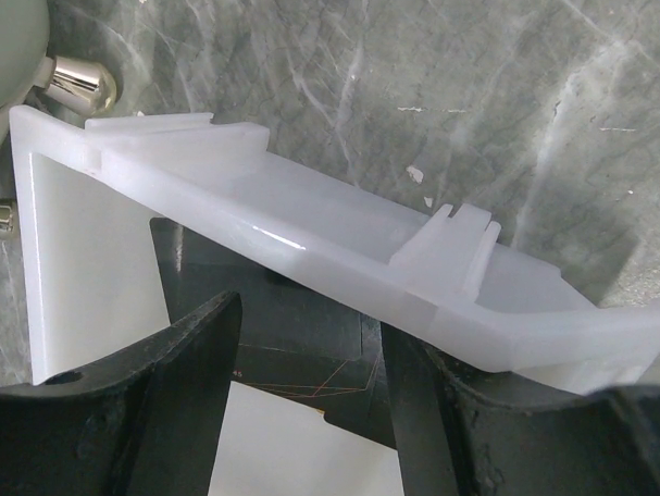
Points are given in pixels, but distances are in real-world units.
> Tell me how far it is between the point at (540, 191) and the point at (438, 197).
About 3.3cm.
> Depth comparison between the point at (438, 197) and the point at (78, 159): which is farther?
The point at (438, 197).
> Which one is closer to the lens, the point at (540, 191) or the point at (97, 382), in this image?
The point at (97, 382).
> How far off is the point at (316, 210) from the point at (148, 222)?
About 7.6cm.
